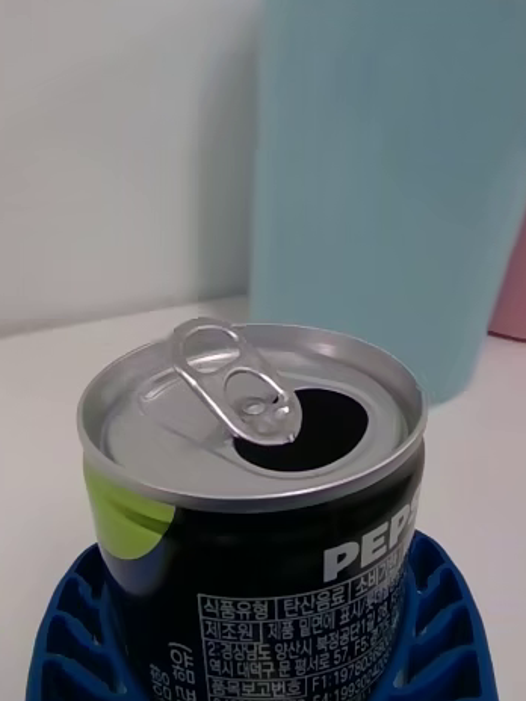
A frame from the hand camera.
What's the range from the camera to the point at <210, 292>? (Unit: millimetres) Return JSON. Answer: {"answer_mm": 441}
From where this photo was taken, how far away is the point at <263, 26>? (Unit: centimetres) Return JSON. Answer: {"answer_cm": 28.1}
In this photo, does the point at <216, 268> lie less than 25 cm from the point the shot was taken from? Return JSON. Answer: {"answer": false}
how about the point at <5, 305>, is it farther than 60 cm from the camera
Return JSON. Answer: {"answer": false}
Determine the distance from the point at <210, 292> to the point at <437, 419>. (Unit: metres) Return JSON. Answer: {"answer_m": 0.192}
